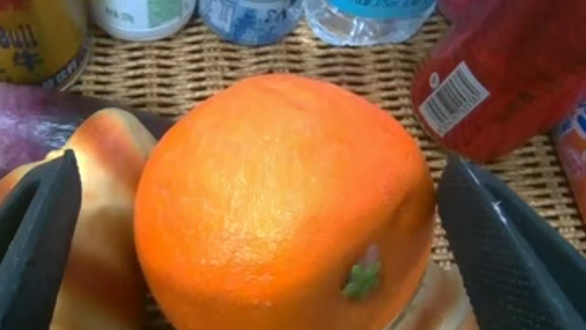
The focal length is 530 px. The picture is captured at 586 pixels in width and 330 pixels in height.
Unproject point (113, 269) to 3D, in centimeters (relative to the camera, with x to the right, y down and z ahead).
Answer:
(-4.7, 2.7, 13.1)

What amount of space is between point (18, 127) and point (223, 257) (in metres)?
0.113

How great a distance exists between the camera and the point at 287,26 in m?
0.248

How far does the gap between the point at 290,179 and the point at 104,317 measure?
64 millimetres

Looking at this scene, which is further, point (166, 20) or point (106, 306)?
point (166, 20)

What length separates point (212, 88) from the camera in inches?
9.34

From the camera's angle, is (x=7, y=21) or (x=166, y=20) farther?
(x=166, y=20)

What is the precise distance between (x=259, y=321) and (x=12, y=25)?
0.449 ft

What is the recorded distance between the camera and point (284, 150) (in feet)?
0.341

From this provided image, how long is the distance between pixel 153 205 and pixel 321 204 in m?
0.035

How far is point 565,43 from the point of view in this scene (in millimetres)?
187

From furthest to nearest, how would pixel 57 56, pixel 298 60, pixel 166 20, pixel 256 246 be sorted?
pixel 298 60
pixel 166 20
pixel 57 56
pixel 256 246

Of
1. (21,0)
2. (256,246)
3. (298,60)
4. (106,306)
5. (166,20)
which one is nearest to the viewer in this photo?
(256,246)

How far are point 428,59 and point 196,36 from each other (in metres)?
0.103

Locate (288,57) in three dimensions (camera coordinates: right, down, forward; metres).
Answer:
(-0.003, -0.050, 0.253)

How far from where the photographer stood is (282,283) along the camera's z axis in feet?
0.328

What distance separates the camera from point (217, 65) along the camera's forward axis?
242mm

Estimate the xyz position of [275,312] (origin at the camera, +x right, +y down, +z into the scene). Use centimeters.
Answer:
(-0.3, 2.9, 10.2)

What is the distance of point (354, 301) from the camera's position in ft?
0.366

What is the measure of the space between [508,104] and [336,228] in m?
0.134

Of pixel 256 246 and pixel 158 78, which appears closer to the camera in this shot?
pixel 256 246

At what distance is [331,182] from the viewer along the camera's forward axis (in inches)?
4.03

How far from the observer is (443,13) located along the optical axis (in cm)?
26.9
